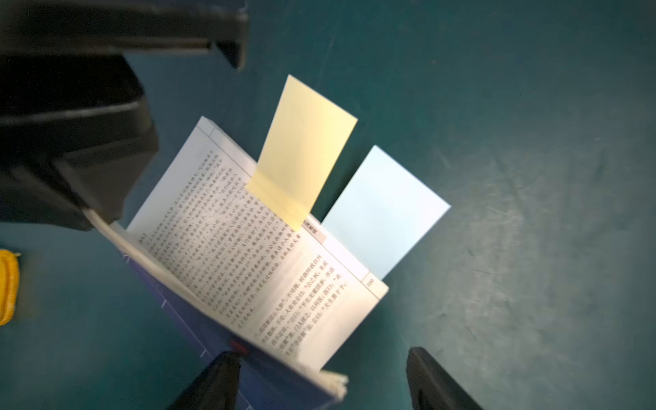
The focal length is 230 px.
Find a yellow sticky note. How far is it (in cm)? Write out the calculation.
Pixel: (311, 128)
Opposite edges: (267, 205), (323, 97)
Size in the image = √((323 - 267)² + (205 - 97)²) = 122 px
Actual size ≈ 8.2 cm
Distance from the camera = focal length · actual size / size in the image = 230 · 8.2 / 122 = 15.5 cm
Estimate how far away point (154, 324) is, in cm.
19.3
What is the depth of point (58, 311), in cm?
22.5
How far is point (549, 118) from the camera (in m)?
0.13
